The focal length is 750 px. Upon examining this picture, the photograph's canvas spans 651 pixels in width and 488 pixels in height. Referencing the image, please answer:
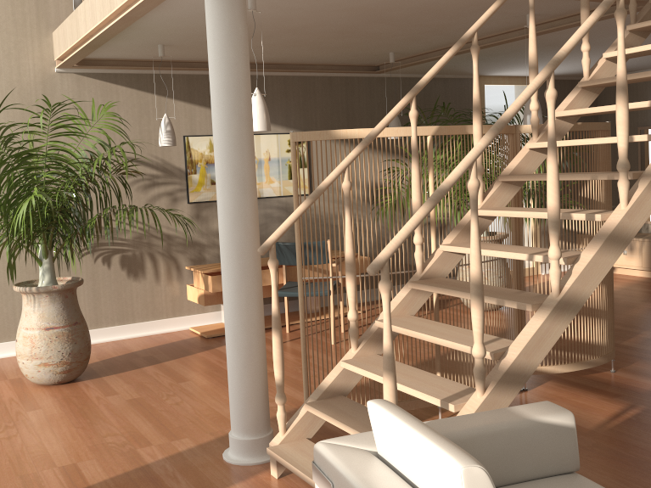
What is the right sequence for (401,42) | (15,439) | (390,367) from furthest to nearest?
(401,42)
(15,439)
(390,367)

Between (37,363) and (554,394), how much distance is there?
3436mm

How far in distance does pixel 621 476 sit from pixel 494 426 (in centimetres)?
128

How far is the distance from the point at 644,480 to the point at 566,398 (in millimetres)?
1181

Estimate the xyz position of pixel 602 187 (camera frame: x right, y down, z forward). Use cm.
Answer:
(175, -36, 479)

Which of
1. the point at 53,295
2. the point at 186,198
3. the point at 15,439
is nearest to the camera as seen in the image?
the point at 15,439

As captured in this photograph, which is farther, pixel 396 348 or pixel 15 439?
pixel 396 348

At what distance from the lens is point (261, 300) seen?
3.78 m

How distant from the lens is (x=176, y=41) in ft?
18.9

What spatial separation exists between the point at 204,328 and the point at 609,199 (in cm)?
371

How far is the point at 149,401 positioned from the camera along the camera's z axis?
4857 mm

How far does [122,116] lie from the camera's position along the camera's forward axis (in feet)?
21.8

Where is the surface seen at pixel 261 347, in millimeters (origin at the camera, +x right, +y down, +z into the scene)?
(-319, 518, 3777)

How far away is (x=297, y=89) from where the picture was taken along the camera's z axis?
7.50 metres

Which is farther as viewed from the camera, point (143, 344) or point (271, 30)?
point (143, 344)

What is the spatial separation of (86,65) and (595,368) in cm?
472

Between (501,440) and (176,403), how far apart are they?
2795 millimetres

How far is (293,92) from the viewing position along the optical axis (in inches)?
294

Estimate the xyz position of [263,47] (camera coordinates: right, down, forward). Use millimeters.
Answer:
(-520, -1653, 6277)

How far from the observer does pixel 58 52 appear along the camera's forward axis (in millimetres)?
6178

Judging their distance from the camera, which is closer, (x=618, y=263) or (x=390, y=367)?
(x=390, y=367)

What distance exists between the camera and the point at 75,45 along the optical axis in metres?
5.66

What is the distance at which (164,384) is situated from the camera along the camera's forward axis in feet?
17.2
